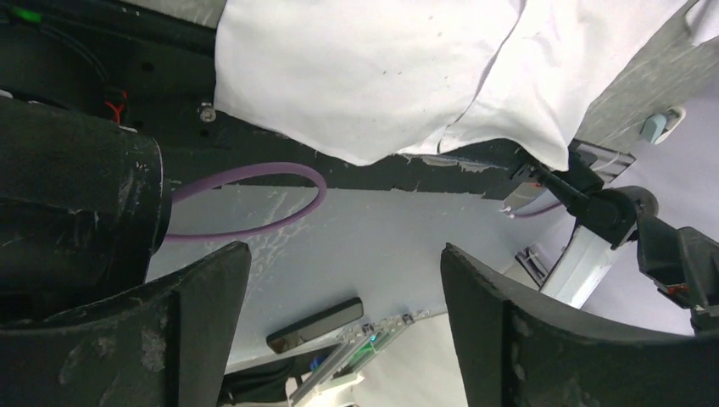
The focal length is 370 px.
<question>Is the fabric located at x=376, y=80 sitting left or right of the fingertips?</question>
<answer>right</answer>
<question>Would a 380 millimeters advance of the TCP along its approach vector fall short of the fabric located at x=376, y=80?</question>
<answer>nope</answer>
